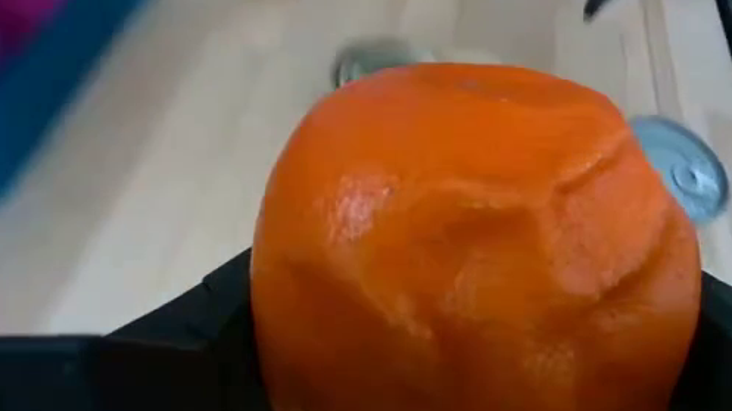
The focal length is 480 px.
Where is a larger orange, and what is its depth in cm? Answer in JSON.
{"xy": [476, 265], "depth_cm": 6.0}
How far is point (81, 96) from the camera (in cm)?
31.9
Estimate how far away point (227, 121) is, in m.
0.33
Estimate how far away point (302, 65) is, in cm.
37.3
